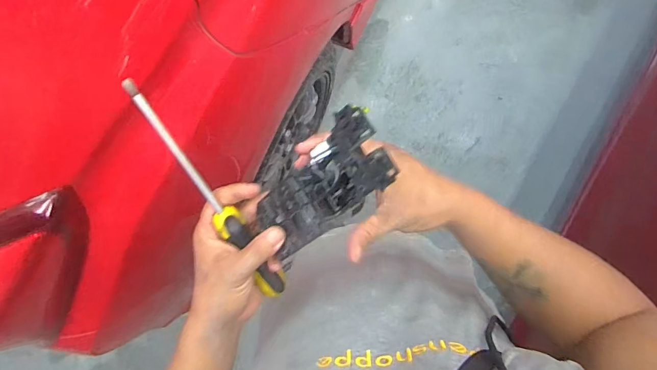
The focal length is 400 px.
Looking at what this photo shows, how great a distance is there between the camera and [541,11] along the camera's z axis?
149.9 cm

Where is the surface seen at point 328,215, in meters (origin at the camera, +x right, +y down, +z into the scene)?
(0.000, 0.027, 0.353)

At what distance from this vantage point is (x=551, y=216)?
1429mm

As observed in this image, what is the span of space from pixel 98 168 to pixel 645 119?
1364mm

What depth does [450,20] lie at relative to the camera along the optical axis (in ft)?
5.028

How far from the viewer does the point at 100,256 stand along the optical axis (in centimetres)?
55.6

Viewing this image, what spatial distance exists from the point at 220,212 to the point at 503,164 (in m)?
1.310

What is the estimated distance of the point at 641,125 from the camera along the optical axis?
114.3 cm

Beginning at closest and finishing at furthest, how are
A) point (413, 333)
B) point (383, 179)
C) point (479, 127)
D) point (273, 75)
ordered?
point (383, 179) < point (413, 333) < point (273, 75) < point (479, 127)

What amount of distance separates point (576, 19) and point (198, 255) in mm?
1676

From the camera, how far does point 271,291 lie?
428 mm

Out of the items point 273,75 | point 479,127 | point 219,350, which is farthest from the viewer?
point 479,127

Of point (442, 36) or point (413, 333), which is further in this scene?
point (442, 36)

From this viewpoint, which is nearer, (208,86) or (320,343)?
(320,343)

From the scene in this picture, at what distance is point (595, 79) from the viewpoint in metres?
1.490

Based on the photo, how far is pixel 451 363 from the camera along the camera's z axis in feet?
1.003

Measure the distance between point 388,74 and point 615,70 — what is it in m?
0.830

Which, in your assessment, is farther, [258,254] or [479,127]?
[479,127]

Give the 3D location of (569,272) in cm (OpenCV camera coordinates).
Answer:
(23.0, 8.3, 38.7)

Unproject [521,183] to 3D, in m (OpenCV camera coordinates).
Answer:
(0.696, -0.005, 1.456)

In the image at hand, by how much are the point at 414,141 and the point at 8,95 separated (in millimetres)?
1232

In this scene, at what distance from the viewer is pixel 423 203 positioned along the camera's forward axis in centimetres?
37.3

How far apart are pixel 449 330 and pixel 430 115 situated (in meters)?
1.241
